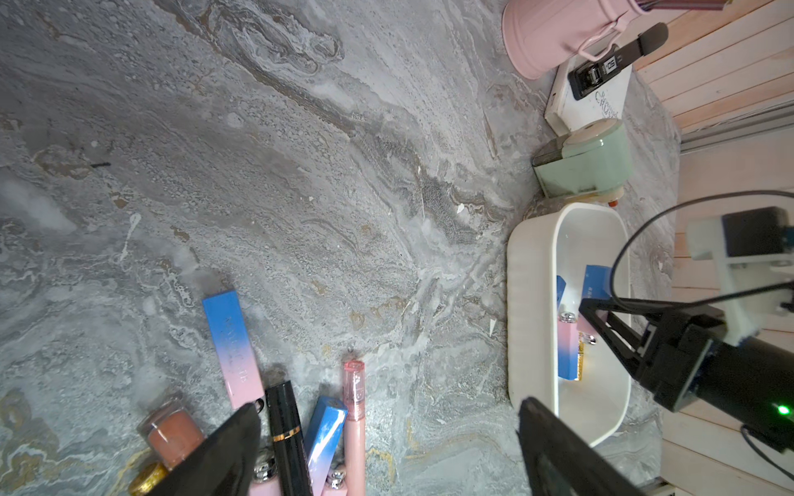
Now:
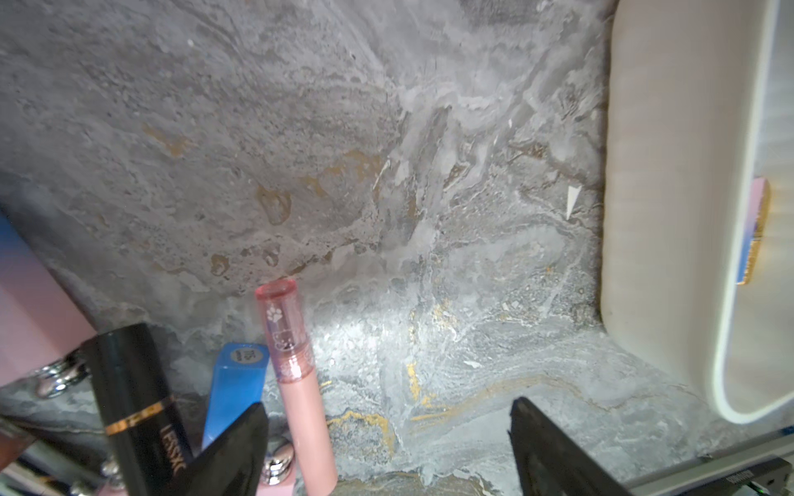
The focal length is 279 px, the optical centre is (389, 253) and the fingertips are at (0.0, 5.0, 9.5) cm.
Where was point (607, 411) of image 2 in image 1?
[515, 463]
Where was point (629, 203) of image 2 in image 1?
[518, 332]
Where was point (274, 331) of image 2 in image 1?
[354, 388]
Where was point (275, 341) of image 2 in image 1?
[354, 394]
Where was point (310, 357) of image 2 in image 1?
[364, 407]
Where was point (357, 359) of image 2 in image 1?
[381, 412]
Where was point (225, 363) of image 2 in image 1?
[327, 406]
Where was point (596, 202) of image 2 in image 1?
[503, 328]
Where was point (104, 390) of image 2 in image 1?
[278, 414]
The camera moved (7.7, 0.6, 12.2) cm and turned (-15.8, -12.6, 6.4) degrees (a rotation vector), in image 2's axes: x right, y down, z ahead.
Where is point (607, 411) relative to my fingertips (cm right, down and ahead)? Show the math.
Match in image 1: (515, 463)
Lens distortion: small, but non-square pixels can throw off triangulation
Depth: about 21.4 cm
Right of the camera: about 16.8 cm
Down from the camera: about 11.4 cm
Offset = (right, down, depth) - fingertips = (16.8, 11.4, 21.4) - (0.0, 5.0, 9.5) = (16.8, 6.4, 11.9) cm
Would the fingertips close on that exact spot? no
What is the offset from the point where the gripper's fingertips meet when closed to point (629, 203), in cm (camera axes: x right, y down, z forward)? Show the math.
Match in image 1: (518, 332)
Lens distortion: small, but non-square pixels can throw off triangulation
Depth: about 15.0 cm
Right of the camera: about 12.9 cm
Down from the camera: about -2.5 cm
Offset = (right, down, depth) - fingertips = (12.9, -2.5, 15.0) - (0.0, 5.0, 9.5) = (12.9, -7.5, 5.5) cm
Would the fingertips close on that exact spot? no
